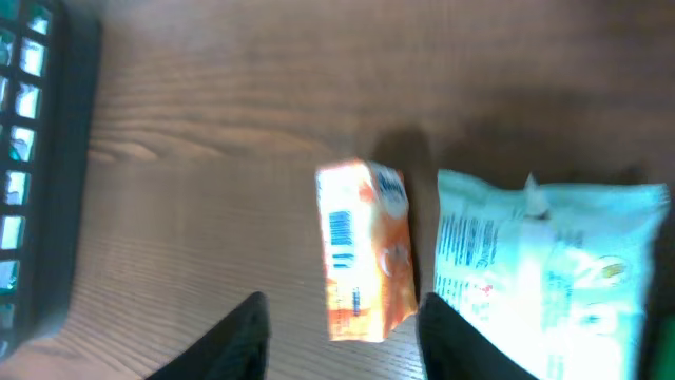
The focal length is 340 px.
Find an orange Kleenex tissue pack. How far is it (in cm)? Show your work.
Location: (362, 200)
Opposite edges: (359, 160), (374, 341)
Size in pixels = √((374 − 359)² + (341 − 160)²) = 182 px
Physical size ≈ 7.2 cm
Depth = focal length × physical size ÷ size in pixels = 340 × 7.2 ÷ 182 = 13.5 cm
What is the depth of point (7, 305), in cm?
27.7
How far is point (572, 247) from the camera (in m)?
0.13
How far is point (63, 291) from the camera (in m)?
0.32
